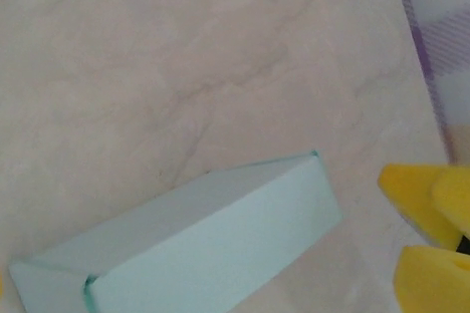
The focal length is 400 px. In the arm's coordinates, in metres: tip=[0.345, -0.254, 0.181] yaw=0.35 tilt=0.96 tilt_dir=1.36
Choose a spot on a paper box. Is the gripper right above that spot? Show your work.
Paper box: at (189, 264)
Spot straight below the gripper: (48, 259)
Offset right in the image ≈ 0.042 m
Offset up in the image ≈ -0.002 m
Image right, in the arm's axes = (cos(yaw), sin(yaw)) = (cos(0.35), sin(0.35)) = (0.939, 0.343)
Image up, in the arm's axes = (-sin(yaw), cos(yaw)) = (-0.343, 0.939)
Move = offset right * image right + offset up * image up = 0.042 * (0.939, 0.343) + (-0.002) * (-0.343, 0.939) = (0.040, 0.013) m
New position = tip + move = (0.345, -0.254) + (0.040, 0.013) = (0.385, -0.241) m
Distance to move = sqrt(0.040^2 + 0.013^2) = 0.042 m
Lined up (within 0.02 m)? 0.042 >= 0.02, so no
